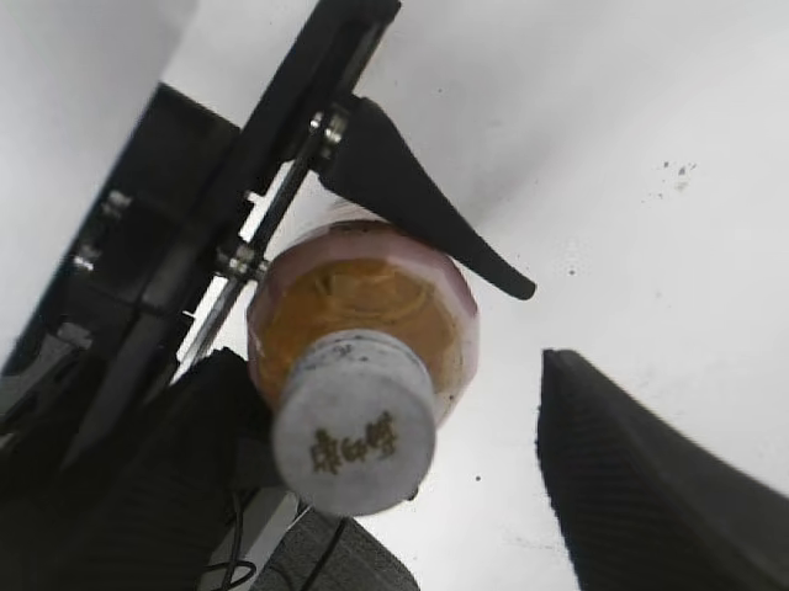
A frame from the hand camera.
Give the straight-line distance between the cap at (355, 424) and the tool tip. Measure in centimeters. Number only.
2.1

